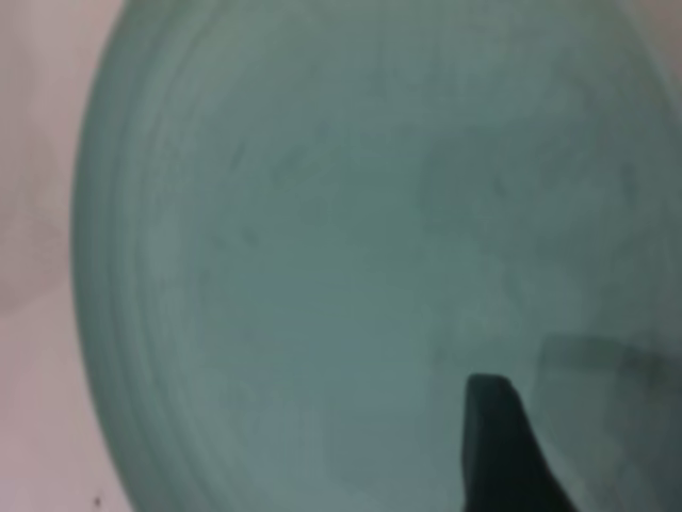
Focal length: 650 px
Is the point at column 675, row 27 nearer the camera than the point at column 16, row 495, or is it the reverse?
Of the point at column 675, row 27 and the point at column 16, row 495, the shallower in depth is the point at column 675, row 27.
Is the point at column 482, row 438 nearer the camera than the point at column 676, row 320, or is it the reverse?
Of the point at column 482, row 438 and the point at column 676, row 320, the shallower in depth is the point at column 482, row 438.
Is the point at column 590, row 447 in excess of 9.3 cm from the lens?
yes
Checking: how far is the point at column 675, row 27 from the point at column 590, row 447? (in centimetres)
The direct distance between the point at column 675, row 27 and the point at column 590, row 447 works out to 8.4 cm.
quick q: the point at column 672, row 84 under 30 cm from the cam?
yes
What depth does the camera see the point at column 609, row 451 at? (in centimetres)
Looking through the camera, the point at column 609, row 451 is about 13.4 cm away.
